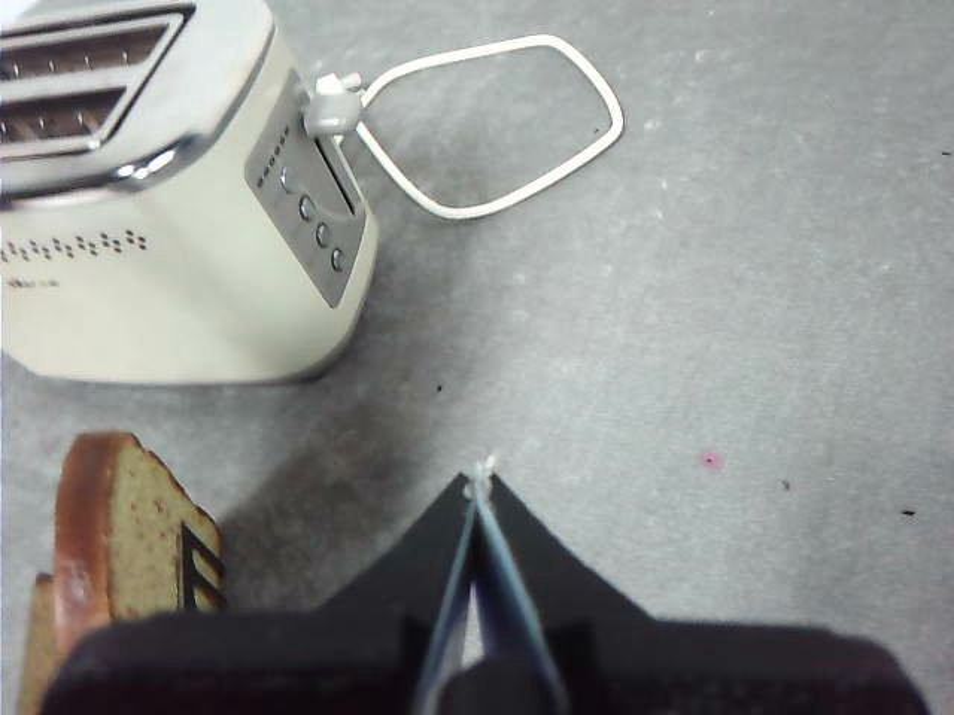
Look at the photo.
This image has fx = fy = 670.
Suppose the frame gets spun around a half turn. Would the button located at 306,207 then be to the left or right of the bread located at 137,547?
left
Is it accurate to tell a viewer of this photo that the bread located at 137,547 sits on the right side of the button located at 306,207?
no
